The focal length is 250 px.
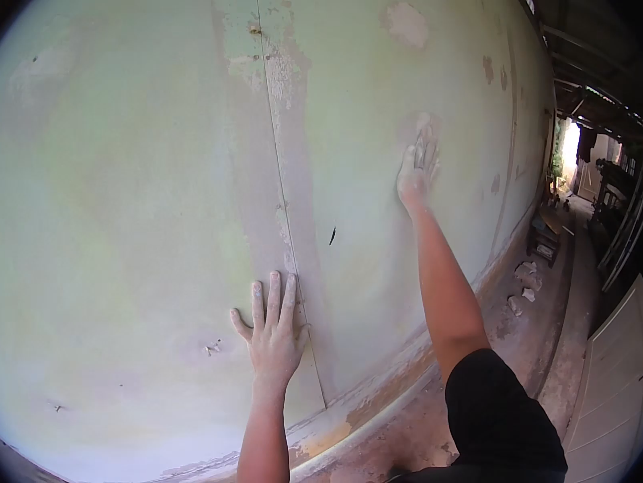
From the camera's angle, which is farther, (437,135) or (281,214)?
(437,135)

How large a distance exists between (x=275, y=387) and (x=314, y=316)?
0.165m

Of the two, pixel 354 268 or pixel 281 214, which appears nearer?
pixel 281 214

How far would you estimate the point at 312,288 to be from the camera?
43.0cm

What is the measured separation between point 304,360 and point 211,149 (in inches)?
18.31

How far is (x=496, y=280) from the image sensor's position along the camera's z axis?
2.076 m

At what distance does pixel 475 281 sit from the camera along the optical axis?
1226 mm

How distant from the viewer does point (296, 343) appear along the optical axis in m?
0.392

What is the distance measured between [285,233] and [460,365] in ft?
1.024

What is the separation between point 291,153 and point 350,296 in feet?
1.039

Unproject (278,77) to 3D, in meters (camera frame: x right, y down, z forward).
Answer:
(-0.053, -0.205, 0.256)

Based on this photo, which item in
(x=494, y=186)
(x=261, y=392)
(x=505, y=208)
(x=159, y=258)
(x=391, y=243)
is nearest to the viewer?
(x=159, y=258)

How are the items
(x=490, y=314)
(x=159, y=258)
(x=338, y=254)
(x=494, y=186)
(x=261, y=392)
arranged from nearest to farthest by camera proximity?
(x=159, y=258) → (x=261, y=392) → (x=338, y=254) → (x=494, y=186) → (x=490, y=314)

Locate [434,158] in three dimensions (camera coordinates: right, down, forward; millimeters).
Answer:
(242, -180, 470)

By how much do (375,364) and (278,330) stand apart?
530mm

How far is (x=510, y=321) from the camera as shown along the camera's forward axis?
163.7 cm

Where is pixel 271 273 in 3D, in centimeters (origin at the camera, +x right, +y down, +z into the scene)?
(-7.5, 4.8, 36.3)

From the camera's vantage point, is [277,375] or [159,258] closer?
[159,258]

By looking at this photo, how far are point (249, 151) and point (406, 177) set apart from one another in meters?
0.274

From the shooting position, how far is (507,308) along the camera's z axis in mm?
1773

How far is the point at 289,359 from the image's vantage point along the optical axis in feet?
1.188

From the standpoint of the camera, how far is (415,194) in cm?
41.1

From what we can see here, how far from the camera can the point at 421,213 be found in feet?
1.322
